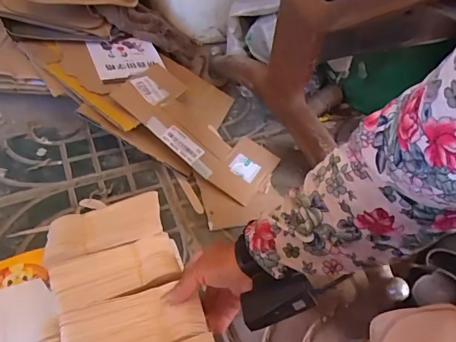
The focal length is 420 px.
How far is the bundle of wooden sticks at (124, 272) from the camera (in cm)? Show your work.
Edges: (52, 290), (179, 252)
Physical size ≈ 17.6 cm
Size in the image = sqrt((179 - 52)^2 + (290 - 252)^2) = 133 px
Distance = focal length * physical size / size in the image = 420 * 17.6 / 133 = 55.6 cm
